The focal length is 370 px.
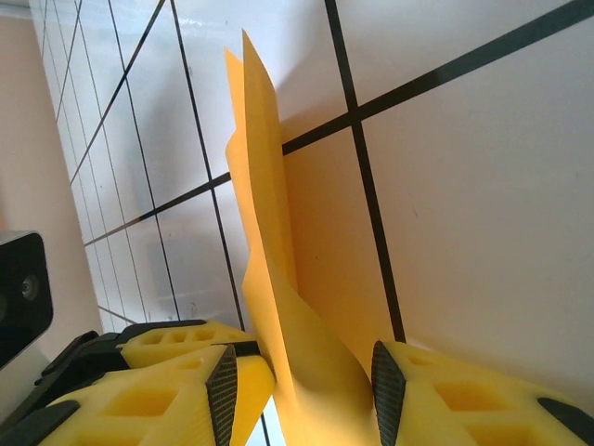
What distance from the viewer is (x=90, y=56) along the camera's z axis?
0.33 metres

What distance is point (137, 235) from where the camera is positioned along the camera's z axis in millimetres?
312

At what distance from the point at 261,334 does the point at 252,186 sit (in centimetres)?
6.4

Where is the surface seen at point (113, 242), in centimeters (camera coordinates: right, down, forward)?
(-19.9, 1.6, 39.8)

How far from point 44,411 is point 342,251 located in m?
0.08

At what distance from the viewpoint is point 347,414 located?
101 mm

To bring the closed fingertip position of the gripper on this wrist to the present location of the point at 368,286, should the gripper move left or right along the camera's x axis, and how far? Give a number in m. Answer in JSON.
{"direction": "right", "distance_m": 0.020}

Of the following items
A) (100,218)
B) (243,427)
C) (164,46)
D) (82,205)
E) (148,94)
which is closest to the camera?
(243,427)

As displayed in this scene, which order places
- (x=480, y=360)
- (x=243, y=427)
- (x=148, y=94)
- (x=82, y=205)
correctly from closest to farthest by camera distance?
(x=480, y=360), (x=243, y=427), (x=148, y=94), (x=82, y=205)

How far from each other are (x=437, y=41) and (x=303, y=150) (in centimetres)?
5.4

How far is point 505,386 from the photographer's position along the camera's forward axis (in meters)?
0.07

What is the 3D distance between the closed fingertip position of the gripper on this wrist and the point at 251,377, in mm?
52

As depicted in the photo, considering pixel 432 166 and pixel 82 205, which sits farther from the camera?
pixel 82 205

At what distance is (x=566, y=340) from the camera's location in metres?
0.07

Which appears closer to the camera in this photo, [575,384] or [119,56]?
[575,384]

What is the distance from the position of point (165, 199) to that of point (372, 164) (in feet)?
0.57

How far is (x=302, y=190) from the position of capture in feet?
0.42

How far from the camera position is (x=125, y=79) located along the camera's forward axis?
0.26 m

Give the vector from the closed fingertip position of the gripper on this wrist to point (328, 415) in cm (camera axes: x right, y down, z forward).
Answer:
(0.7, 1.9, 1.1)

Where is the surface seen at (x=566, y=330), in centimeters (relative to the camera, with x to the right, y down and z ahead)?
(5.3, 2.0, 7.2)

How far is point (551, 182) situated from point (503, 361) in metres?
0.04

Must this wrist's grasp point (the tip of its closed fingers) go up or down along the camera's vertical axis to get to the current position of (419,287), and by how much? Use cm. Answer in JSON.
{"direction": "up", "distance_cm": 1.8}

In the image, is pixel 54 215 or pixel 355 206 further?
pixel 54 215

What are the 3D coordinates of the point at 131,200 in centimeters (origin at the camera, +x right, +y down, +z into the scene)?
(-13.9, -2.2, 30.7)

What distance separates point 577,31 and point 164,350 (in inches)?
6.41

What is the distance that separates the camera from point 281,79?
126 millimetres

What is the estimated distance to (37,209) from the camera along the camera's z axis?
0.59 metres
